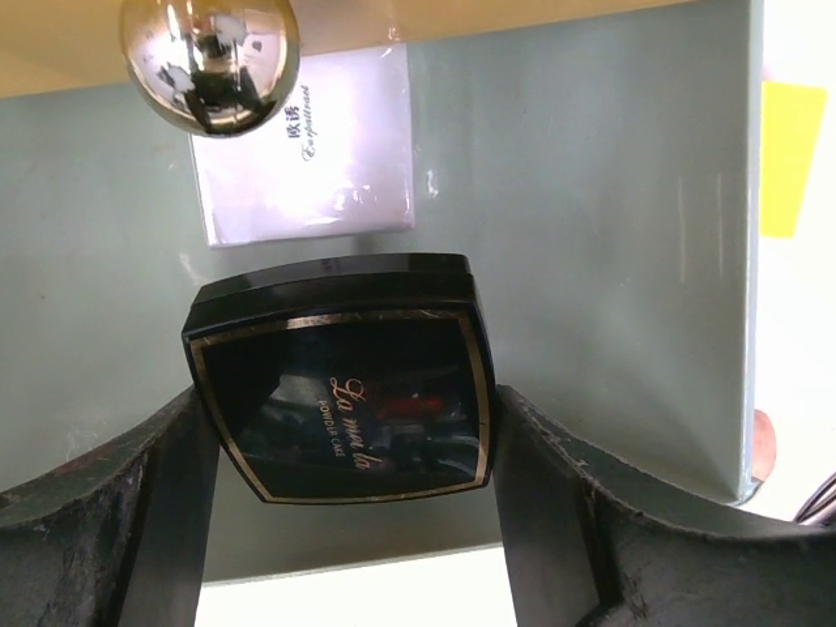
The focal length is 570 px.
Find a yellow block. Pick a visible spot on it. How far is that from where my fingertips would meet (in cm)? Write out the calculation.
Where the fingertips would meet: at (360, 395), depth ≈ 14.9 cm
Yellow block: at (792, 101), depth ≈ 18.7 cm
Ahead = object depth − fingertip depth = 18.7 − 14.9 = 3.8 cm
Right of the fingertips ≈ 14.4 cm
Down from the fingertips ≈ -9.3 cm
Straight-line distance = √(ahead² + right² + down²) = √(3.8² + 14.4² + (-9.3)²) = 17.6 cm
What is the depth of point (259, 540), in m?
0.148
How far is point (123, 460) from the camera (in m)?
0.092
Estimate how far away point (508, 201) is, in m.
0.189
